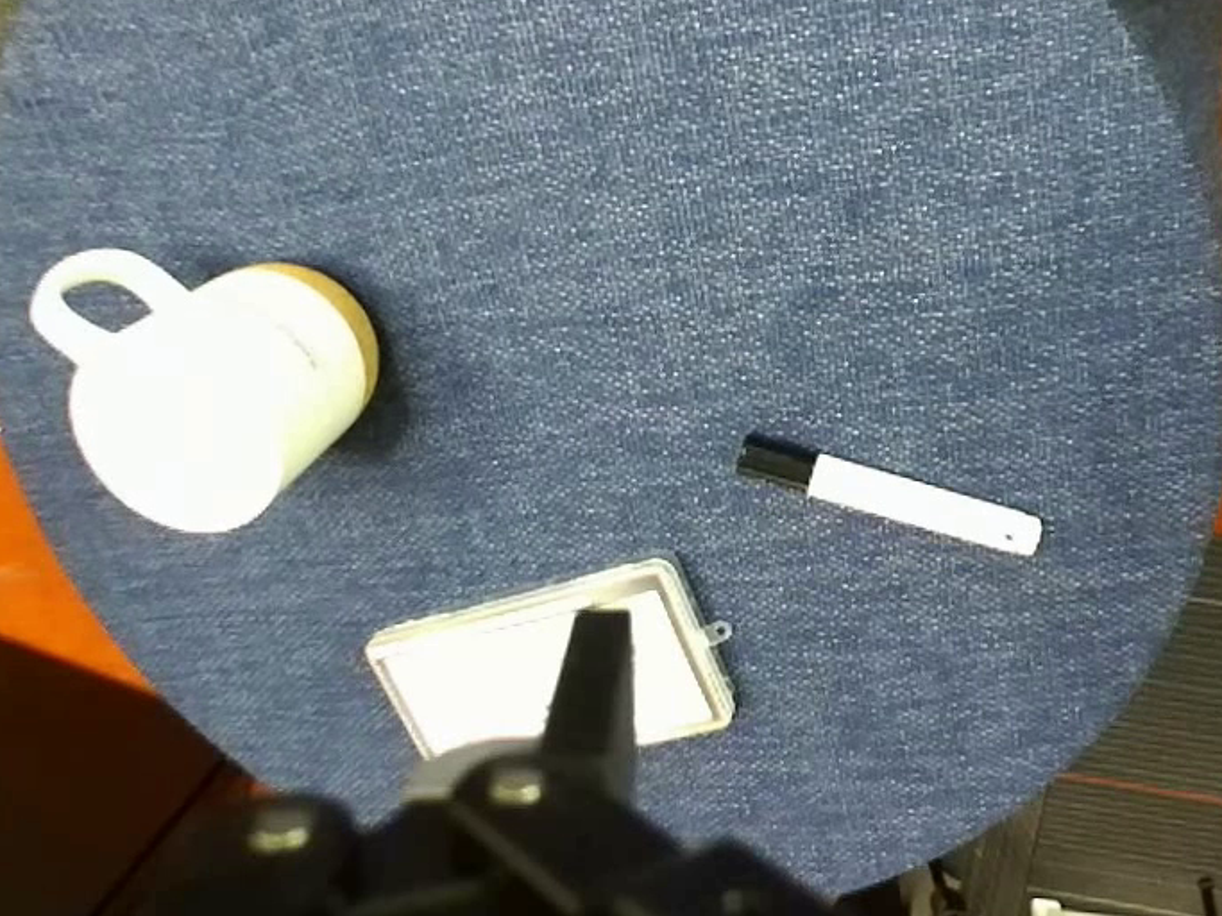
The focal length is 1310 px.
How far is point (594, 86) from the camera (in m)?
0.545
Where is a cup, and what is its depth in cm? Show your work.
Position in the image: (215, 390)
Opposite edges: (72, 383), (364, 409)
Size in pixels = sqrt((364 - 72)^2 + (409 - 383)^2) = 293 px
Real size ≈ 11.7 cm
Distance from the camera = focal length * real size / size in pixels = 1310 * 11.7 / 293 = 52.3 cm
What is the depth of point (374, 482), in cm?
64.0
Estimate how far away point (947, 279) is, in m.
0.559
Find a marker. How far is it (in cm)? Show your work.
Position in the image: (779, 462)
Opposite edges: (741, 452), (1037, 540)
Size in pixels = sqrt((1037 - 741)^2 + (540 - 452)^2) = 309 px
Real size ≈ 14.3 cm
Distance from the camera = focal length * real size / size in pixels = 1310 * 14.3 / 309 = 60.6 cm
